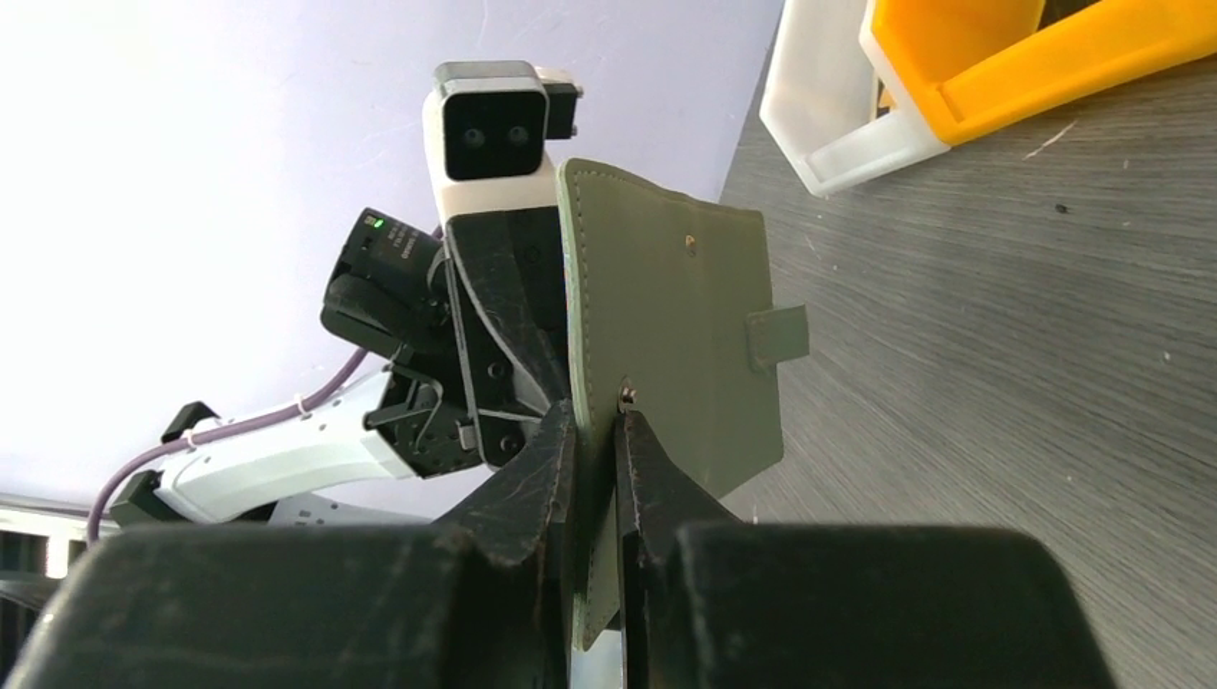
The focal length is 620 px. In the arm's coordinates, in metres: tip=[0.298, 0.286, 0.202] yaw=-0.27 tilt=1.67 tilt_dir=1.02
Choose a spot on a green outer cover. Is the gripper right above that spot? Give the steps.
Green outer cover: pixel (665, 250)
Where the gripper would land: (1189, 576)
Error right in the image ~ 0.030 m (measured parallel to the ground, though from here the point appears left of the landing spot)
Error up in the image ~ 0.036 m
Image right, in the arm's axes = (cos(yaw), sin(yaw)) = (cos(-0.27), sin(-0.27)) = (0.964, -0.267)
Image up, in the arm's axes = (-sin(yaw), cos(yaw)) = (0.267, 0.964)
Move = error right * image right + error up * image up = 0.030 * (0.964, -0.267) + 0.036 * (0.267, 0.964) = (0.039, 0.027) m
Goal = tip + move = (0.298, 0.286) + (0.039, 0.027) = (0.337, 0.313) m
Length of the move = sqrt(0.039**2 + 0.027**2) = 0.047 m
Lined up (within 0.02 m)? 0.047 >= 0.02, so no
